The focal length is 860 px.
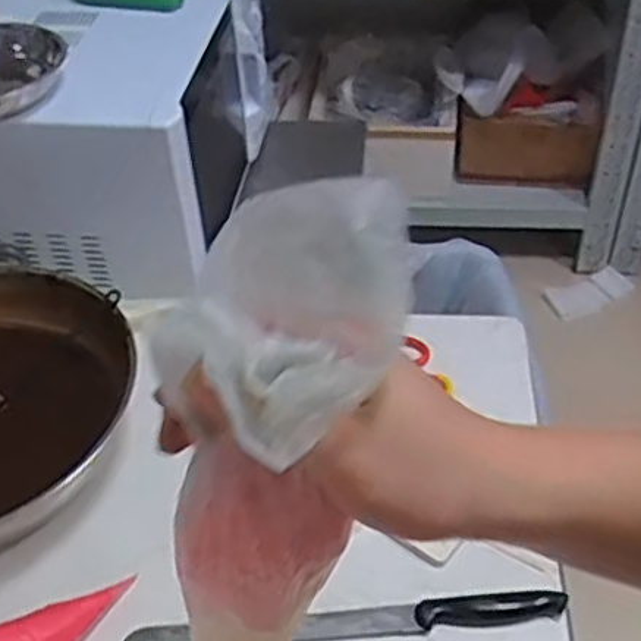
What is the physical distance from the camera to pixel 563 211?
7.336 feet

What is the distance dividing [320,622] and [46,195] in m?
0.54

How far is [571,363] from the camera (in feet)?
6.84

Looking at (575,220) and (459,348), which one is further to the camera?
(575,220)

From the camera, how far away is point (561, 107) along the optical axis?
2141 mm

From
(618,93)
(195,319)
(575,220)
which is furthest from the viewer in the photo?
(575,220)

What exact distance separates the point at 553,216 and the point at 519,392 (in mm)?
1402

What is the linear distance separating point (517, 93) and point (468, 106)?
0.13 meters

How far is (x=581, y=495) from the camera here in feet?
1.05

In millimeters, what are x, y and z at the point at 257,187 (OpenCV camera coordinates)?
(-95, -200, 1308)

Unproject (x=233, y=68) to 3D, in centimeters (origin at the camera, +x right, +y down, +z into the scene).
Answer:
(-11.5, -33.3, 115.8)

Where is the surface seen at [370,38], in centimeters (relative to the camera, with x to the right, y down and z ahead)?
(13.6, -76.9, 240.1)

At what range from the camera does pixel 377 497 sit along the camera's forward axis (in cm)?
30.1

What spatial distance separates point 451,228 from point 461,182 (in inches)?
4.87

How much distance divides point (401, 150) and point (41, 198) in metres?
1.32

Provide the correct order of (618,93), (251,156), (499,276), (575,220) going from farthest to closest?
(575,220) > (618,93) > (499,276) > (251,156)

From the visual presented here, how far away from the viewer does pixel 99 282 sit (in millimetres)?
1019

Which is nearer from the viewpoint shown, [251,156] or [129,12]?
[129,12]

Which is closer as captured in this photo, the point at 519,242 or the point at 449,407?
the point at 449,407

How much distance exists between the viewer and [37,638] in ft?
2.27

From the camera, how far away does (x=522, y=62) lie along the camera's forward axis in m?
2.12

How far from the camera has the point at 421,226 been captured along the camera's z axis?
226.3 centimetres

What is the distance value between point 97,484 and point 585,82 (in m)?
1.74
